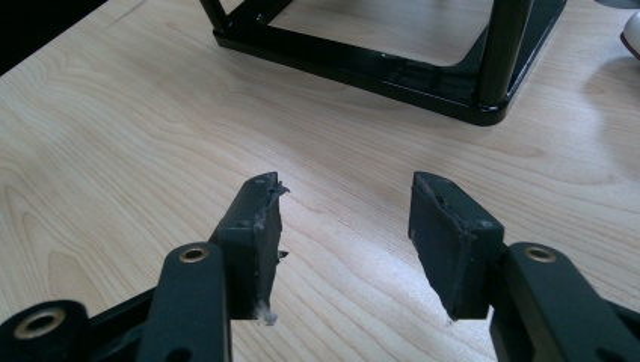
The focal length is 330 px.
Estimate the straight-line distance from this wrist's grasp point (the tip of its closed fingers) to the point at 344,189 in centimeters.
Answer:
8.7

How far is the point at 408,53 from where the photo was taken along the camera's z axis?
0.250 metres

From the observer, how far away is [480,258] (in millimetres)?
71

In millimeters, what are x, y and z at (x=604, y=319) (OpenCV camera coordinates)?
(45, 22, 51)

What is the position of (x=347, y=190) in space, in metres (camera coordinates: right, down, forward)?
(0.017, 0.006, 0.198)

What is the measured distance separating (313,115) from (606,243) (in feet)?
0.590

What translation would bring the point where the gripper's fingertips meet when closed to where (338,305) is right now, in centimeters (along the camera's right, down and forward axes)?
(0.1, 5.6, 5.2)

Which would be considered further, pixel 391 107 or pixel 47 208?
pixel 47 208

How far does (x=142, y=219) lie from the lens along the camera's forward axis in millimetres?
226

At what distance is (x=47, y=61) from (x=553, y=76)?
525mm

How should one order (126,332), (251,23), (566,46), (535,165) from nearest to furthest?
(126,332) < (535,165) < (566,46) < (251,23)

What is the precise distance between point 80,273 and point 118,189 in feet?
0.211

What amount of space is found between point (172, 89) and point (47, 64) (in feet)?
0.734

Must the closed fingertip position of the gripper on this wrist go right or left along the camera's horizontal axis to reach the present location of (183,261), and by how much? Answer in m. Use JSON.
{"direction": "left", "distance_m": 0.036}

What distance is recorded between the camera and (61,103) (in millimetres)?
338

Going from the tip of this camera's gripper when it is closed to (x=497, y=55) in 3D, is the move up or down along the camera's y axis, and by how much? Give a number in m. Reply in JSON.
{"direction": "up", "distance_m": 0.070}

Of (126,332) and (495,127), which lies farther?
(495,127)

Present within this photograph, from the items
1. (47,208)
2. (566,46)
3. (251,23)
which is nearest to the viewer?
(566,46)

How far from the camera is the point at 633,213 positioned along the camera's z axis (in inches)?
6.05

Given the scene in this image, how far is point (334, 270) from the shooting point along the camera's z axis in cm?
17.4

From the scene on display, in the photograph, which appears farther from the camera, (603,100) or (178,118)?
(178,118)

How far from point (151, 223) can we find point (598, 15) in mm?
337

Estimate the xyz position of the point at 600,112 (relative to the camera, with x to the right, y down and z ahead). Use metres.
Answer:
(0.160, -0.039, 0.186)

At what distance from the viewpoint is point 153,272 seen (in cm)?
20.1

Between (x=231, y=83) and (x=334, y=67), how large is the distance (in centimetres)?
9.5

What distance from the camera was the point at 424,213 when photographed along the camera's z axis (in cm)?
9.0

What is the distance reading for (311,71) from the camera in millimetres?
262
